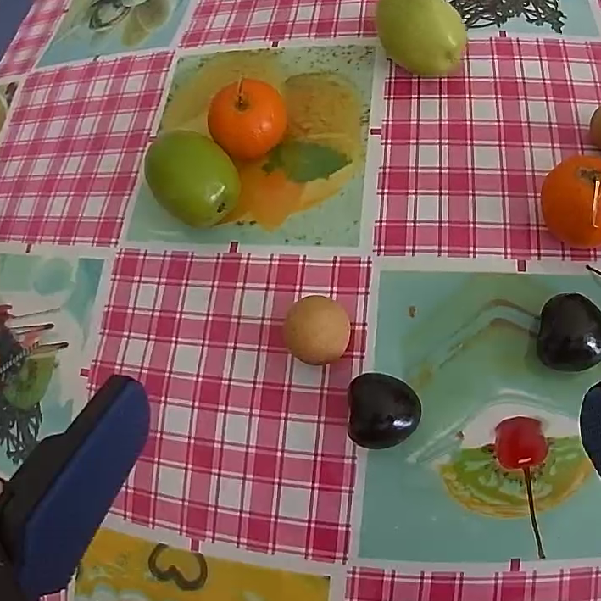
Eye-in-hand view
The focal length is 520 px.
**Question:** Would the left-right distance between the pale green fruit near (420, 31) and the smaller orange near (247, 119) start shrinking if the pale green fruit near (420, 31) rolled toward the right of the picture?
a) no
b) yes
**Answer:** a) no

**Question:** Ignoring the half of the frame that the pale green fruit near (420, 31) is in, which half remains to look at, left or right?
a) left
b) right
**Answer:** a) left

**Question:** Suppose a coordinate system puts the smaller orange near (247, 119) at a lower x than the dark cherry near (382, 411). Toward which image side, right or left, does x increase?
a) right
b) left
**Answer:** a) right

